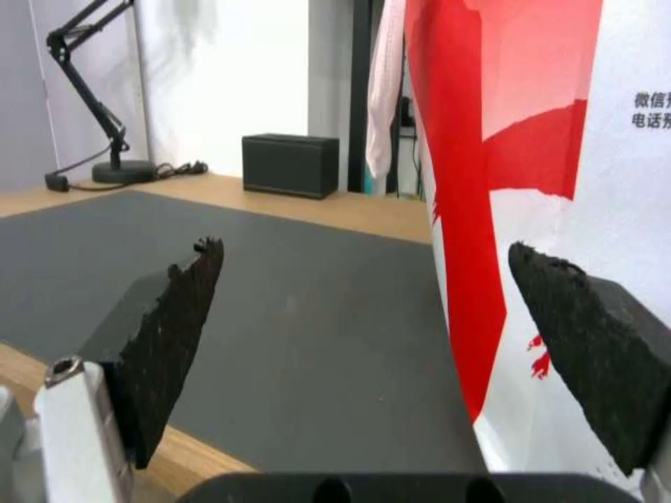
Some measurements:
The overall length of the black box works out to 22.3 centimeters.
